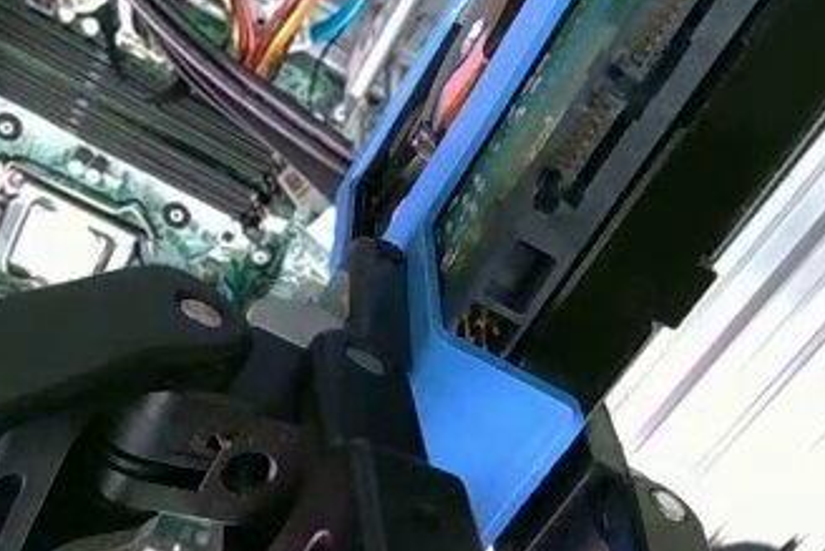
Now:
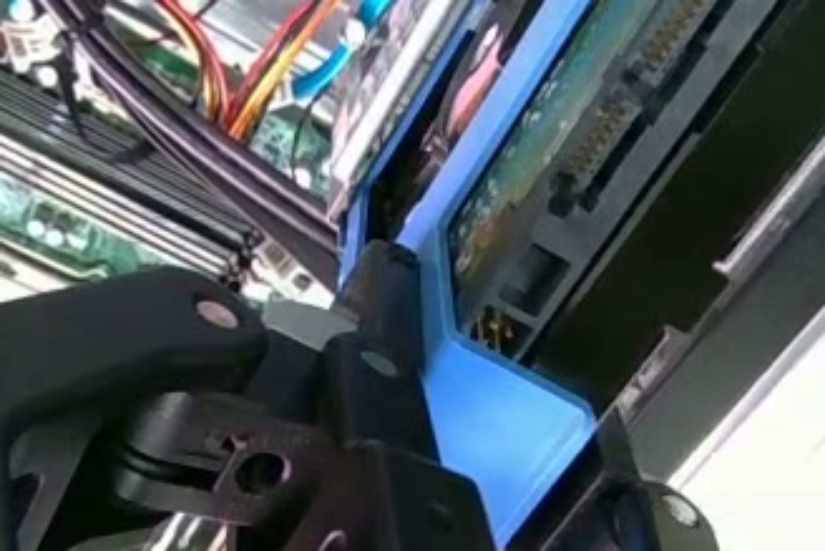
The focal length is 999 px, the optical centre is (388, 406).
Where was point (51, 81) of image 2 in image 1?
[94, 31]
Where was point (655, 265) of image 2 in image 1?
moved
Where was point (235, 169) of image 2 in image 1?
[260, 103]
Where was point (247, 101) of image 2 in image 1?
[271, 44]
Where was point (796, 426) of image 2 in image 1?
[766, 362]
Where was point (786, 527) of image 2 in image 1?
[759, 459]
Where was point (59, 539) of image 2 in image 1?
on the gripper
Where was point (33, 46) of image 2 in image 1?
out of view
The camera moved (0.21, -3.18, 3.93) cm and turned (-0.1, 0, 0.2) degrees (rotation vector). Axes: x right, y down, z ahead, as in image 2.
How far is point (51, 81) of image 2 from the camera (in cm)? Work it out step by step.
Match in image 1: (94, 31)
Lens distortion: small
Without the rotation = (94, 31) rotated by (0.1, 0, -0.2) degrees = (92, 30)
Parallax in y = 30 - 81 = -51 px
Pixels from centre = 30 - 406 = -376 px
Depth = (focal length × move down - pixels from centre × move ahead) / parallax = (999 × (-3.18) - (-376) × 3.93) / (-51) = (-3176.82 - (-1477.68)) / (-51) = -1699.14 / (-51) = 33.3 cm
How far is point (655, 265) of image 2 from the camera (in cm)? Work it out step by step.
Match in image 1: it moved, so can't triangulate
Estimated depth ≈ 13.4 cm
